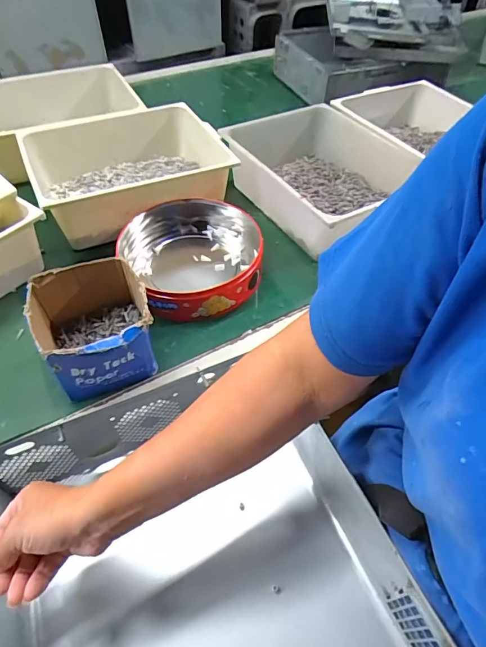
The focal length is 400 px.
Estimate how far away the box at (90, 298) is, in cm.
55.3
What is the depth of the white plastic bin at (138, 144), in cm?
82.0
